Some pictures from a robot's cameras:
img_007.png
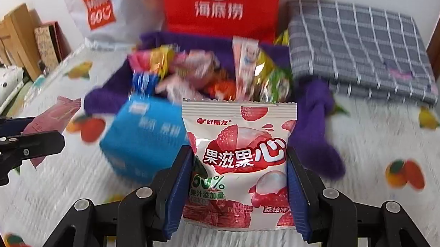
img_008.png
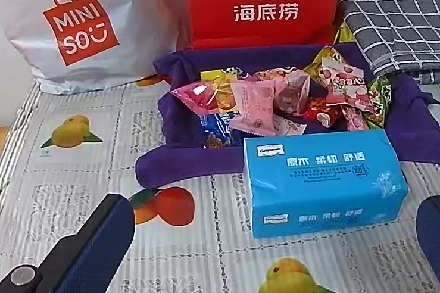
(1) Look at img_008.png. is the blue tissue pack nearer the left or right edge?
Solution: right
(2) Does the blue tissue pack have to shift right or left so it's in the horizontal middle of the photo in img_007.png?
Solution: right
